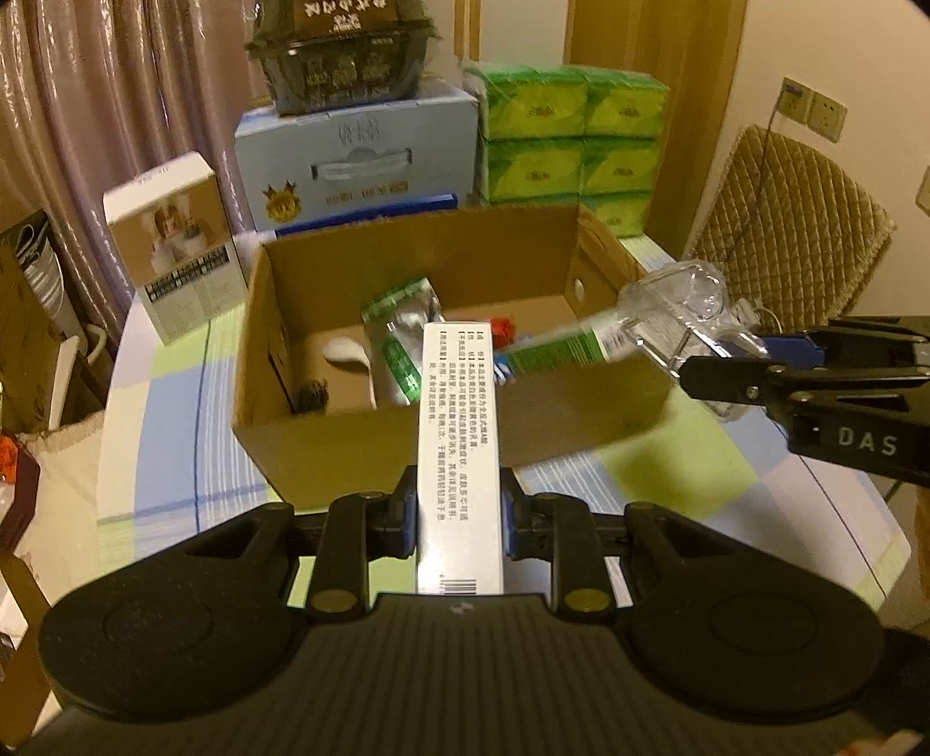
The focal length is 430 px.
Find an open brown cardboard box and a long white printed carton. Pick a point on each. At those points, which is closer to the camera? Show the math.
Open brown cardboard box: pixel (361, 442), depth ≈ 26.9 cm
Long white printed carton: pixel (460, 431), depth ≈ 13.6 cm
Comparison: 13.6 < 26.9
Closer to the camera: long white printed carton
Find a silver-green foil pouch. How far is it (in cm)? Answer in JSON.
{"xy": [401, 343], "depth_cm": 35.3}
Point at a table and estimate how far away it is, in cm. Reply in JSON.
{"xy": [175, 419], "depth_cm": 37.8}
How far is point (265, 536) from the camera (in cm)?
7.9
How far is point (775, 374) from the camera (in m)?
0.125
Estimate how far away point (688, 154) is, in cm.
82.8
